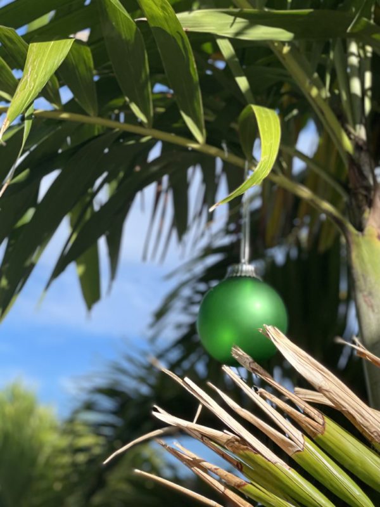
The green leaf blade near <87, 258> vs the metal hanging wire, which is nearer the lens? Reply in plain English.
Between the green leaf blade near <87, 258> and the metal hanging wire, the one that comes first in depth is the metal hanging wire.
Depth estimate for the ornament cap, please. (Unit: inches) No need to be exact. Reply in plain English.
The image puts the ornament cap at a depth of 30 inches.
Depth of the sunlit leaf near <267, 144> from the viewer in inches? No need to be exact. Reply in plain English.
The scene depth at the sunlit leaf near <267, 144> is 27 inches.
